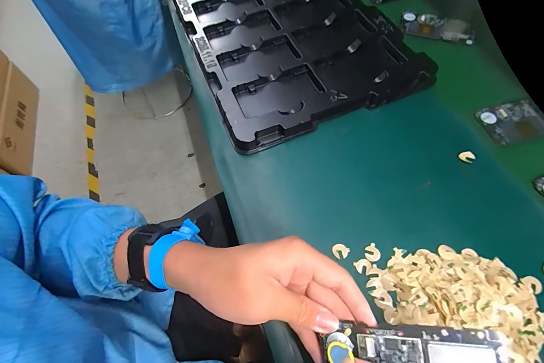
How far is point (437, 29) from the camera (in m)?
0.490
